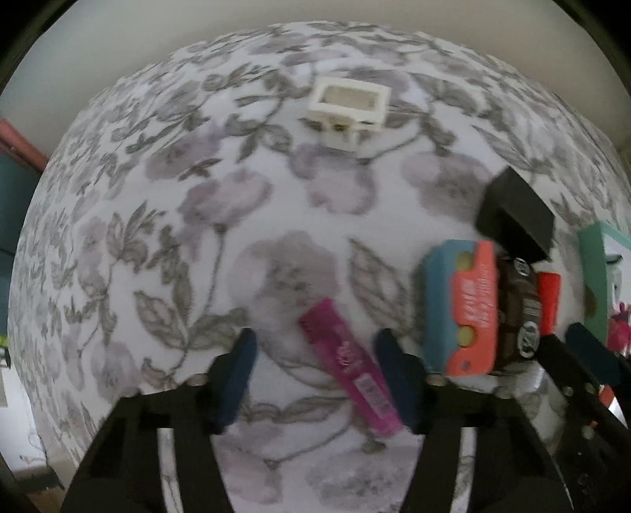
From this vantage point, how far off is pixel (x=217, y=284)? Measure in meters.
Seen from the camera, pixel (x=217, y=284) lies at a depth of 0.135 meters.
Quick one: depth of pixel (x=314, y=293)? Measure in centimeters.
The distance between the lens and pixel (x=314, y=293) is 12.9 centimeters.
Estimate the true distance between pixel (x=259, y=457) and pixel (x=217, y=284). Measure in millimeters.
A string stretched from pixel (x=259, y=457) to pixel (x=217, y=284) would measure 109 millimeters.
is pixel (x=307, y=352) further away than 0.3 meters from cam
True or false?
False
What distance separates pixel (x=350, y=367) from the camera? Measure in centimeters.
In this image, the depth of pixel (x=350, y=367) is roughly 11.2 centimeters.
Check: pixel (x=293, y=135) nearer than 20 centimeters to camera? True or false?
True
